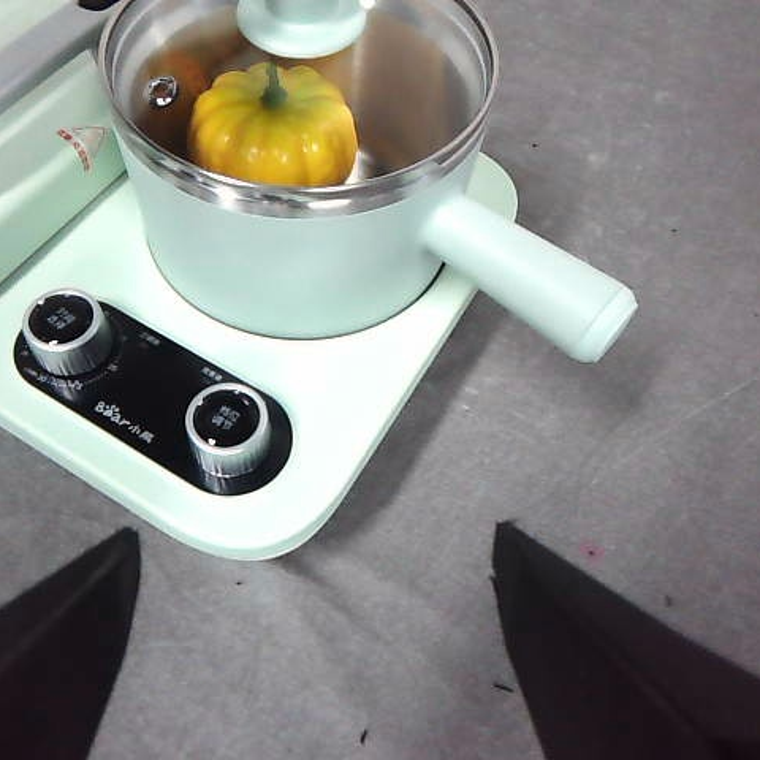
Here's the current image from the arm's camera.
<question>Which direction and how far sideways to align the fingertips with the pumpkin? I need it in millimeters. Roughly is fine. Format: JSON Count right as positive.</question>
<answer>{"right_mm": -19}</answer>
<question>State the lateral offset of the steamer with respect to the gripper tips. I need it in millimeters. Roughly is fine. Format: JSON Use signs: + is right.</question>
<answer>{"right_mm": -11}</answer>
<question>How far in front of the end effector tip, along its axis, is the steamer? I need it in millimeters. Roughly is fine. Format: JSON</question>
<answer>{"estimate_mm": 168}</answer>
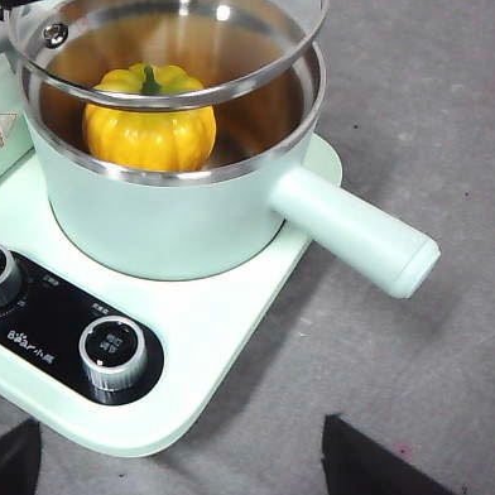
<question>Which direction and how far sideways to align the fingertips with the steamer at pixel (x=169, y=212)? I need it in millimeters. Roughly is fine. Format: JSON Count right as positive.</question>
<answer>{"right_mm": -5}</answer>
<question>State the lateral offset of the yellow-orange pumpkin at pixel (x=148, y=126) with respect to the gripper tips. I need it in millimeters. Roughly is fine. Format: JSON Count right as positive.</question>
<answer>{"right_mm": -18}</answer>
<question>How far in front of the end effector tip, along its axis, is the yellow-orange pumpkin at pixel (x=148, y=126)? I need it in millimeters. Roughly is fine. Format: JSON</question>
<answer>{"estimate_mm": 234}</answer>
